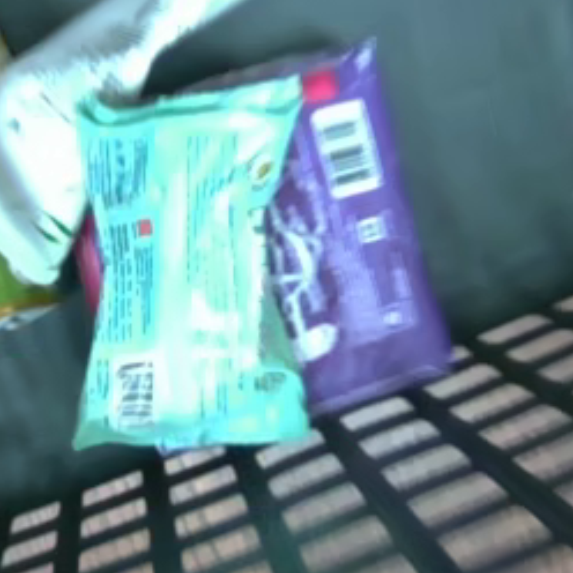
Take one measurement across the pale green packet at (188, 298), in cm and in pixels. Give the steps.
True size: about 12.2 cm
Endpoints: (184, 97), (192, 444)
Size in pixels = sqrt((192 - 184)^2 + (444 - 97)^2) = 347 px
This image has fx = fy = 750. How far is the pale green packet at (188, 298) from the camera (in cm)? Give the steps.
Distance = focal length * true size / size in pixels = 750 * 12.2 / 347 = 26.4 cm
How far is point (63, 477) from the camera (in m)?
0.33
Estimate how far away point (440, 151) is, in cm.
33.4
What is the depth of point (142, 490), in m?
0.31
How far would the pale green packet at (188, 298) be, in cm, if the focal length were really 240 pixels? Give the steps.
Distance = focal length * true size / size in pixels = 240 * 12.2 / 347 = 8.4 cm
